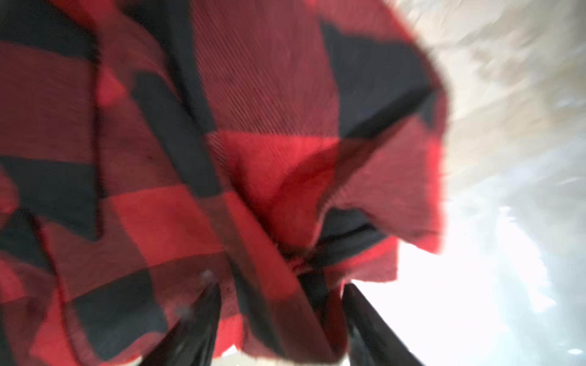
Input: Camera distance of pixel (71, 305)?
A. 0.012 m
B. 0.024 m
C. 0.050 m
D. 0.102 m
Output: D. 0.102 m
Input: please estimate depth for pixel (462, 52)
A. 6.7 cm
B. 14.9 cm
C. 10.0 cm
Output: B. 14.9 cm
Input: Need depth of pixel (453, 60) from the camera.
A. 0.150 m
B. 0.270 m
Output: A. 0.150 m
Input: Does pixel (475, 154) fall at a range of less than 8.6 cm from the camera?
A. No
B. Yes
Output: A. No
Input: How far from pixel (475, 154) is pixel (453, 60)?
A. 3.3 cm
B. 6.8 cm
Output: B. 6.8 cm
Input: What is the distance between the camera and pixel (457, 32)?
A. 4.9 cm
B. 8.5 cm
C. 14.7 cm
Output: C. 14.7 cm
